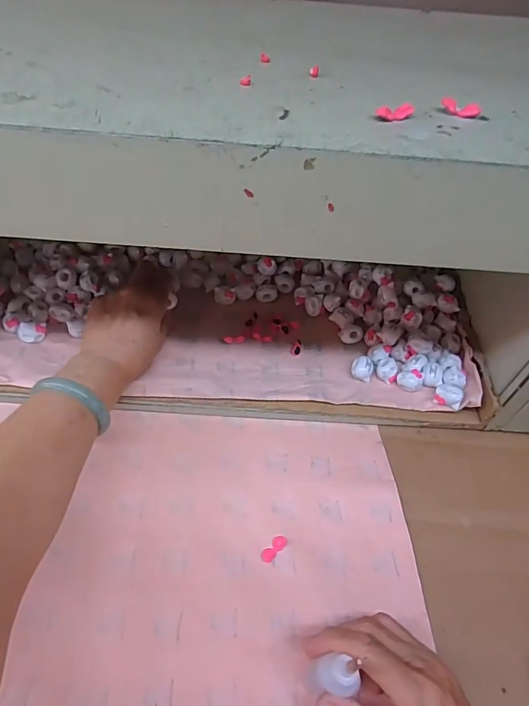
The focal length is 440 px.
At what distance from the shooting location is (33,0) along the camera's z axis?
34.7 cm

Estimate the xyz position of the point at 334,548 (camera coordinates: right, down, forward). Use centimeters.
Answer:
(5.9, 16.6, 37.0)

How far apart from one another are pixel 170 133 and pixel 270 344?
0.291 metres

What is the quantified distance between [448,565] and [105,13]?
1.726 ft

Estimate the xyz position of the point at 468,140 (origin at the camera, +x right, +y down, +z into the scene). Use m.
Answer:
(0.115, -0.119, 0.245)

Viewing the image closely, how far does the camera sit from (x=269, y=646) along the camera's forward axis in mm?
325

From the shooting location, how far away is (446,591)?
0.357 m

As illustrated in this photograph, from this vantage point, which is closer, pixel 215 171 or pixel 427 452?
pixel 215 171

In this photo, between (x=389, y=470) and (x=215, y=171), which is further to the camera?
(x=389, y=470)

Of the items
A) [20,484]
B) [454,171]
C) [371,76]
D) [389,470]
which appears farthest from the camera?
[389,470]

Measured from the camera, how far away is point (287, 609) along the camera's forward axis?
1.118ft

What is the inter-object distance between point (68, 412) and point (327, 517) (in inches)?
9.24

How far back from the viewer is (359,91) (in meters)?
0.281

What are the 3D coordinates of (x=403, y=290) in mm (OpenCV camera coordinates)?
(164, -74, 518)

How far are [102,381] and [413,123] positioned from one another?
30.1 cm

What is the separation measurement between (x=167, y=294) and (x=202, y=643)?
0.306 metres

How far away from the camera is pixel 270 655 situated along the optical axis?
0.322 metres

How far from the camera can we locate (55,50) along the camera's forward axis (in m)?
0.289

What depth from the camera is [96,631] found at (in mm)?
322

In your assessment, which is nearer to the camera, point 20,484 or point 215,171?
point 215,171

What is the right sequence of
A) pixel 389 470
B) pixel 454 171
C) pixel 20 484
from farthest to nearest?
pixel 389 470 > pixel 20 484 > pixel 454 171

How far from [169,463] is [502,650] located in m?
0.310

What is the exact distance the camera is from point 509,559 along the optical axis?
382 mm
